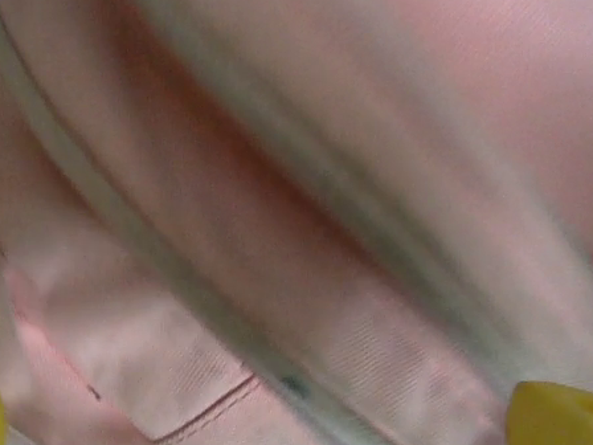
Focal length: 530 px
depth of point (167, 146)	5 inches.
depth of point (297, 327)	5 inches.
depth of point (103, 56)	5 inches.
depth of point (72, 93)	5 inches.
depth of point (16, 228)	5 inches.
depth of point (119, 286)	5 inches.
